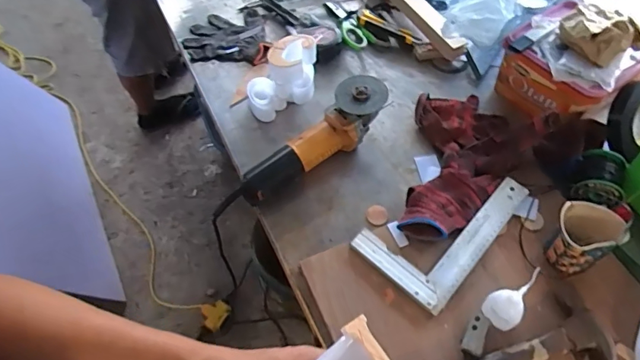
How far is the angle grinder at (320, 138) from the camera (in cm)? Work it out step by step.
Edge pixels: (253, 201), (380, 80)
Physical size: about 28.9 cm
Size in the image = sqrt((380 - 253)^2 + (201 - 80)^2) = 175 px
Focal length: about 460 px
Depth = focal length * physical size / size in the image = 460 * 28.9 / 175 = 76.0 cm
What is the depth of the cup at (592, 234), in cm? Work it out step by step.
Edge pixels: (592, 203), (566, 277)
Physical size: about 10.6 cm
Size in the image = sqrt((592 - 566)^2 + (277 - 203)^2) = 78 px
Depth = focal length * physical size / size in the image = 460 * 10.6 / 78 = 62.5 cm
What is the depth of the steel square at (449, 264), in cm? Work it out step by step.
Edge pixels: (511, 178), (416, 302)
Physical size: about 23.5 cm
Size in the image = sqrt((511 - 416)^2 + (302 - 178)^2) = 156 px
Depth = focal length * physical size / size in the image = 460 * 23.5 / 156 = 69.3 cm
